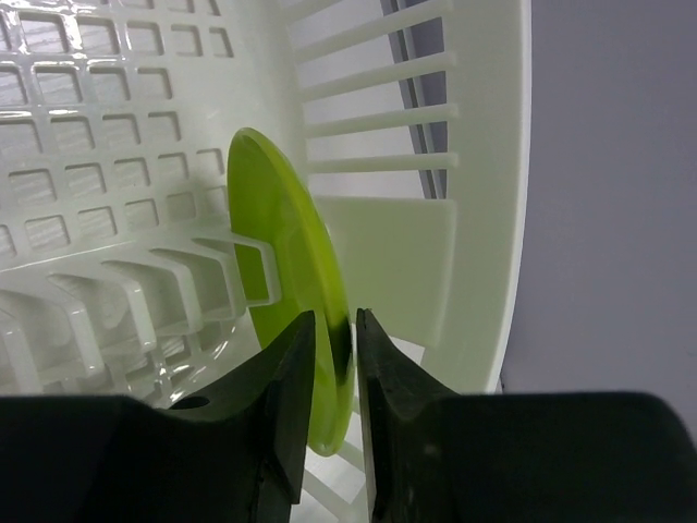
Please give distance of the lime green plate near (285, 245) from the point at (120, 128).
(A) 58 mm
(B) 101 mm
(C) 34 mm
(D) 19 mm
(B) 101 mm
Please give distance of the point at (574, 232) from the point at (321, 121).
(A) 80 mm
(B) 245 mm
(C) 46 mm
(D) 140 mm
(B) 245 mm
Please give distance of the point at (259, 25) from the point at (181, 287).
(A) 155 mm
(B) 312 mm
(A) 155 mm
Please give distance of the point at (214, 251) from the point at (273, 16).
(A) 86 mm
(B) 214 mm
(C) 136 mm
(C) 136 mm
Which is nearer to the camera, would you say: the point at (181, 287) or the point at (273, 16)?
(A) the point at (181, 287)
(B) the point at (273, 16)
(A) the point at (181, 287)
